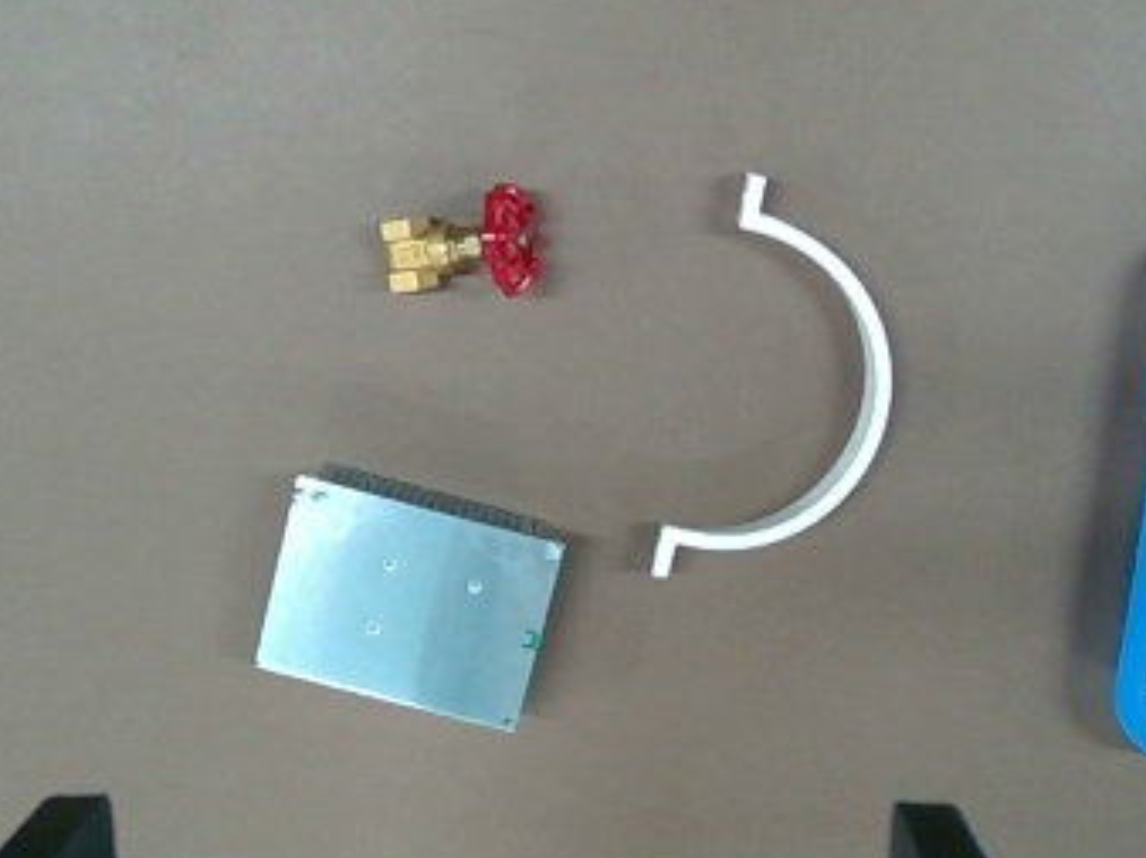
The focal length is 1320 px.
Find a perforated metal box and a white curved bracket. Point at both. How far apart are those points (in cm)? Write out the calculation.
Perforated metal box: at (411, 591), depth ≈ 62.4 cm
White curved bracket: at (879, 378), depth ≈ 62.1 cm
Offset in the image plane ≈ 24.3 cm
Depth offset = 62.4 - 62.1 = 0.3 cm
Distance = √(offset in the image plane² + depth offset²) = √(24.3² + 0.3²) = 24.3 cm
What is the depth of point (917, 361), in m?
0.643
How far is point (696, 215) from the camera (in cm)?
63.4
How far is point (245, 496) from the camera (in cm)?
65.7
